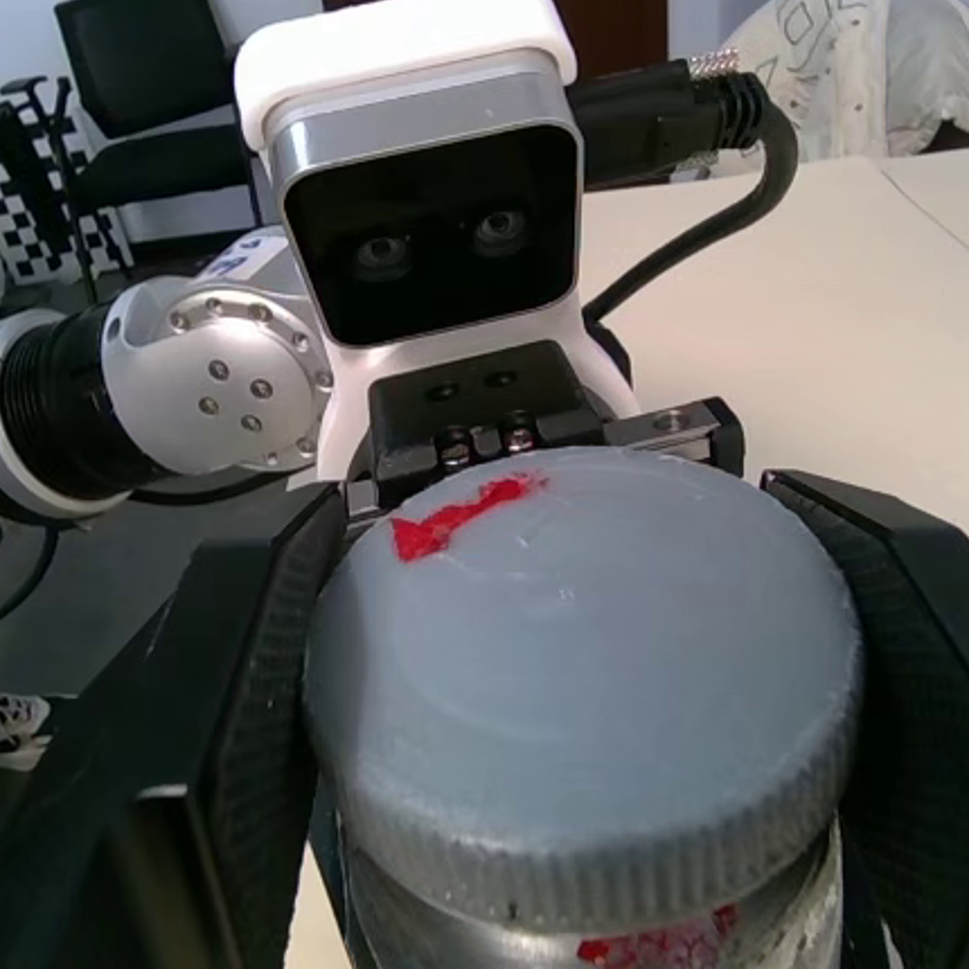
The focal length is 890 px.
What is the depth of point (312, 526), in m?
0.082
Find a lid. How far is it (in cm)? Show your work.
Location: (573, 663)
Edge pixels: (307, 707), (859, 707)
Size in pixels = 859 - 307 = 552 px
Physical size ≈ 4.4 cm
Distance from the camera = focal length · physical size / size in pixels = 890 · 4.4 / 552 = 7.1 cm
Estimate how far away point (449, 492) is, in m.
0.090
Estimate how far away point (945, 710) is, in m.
0.064
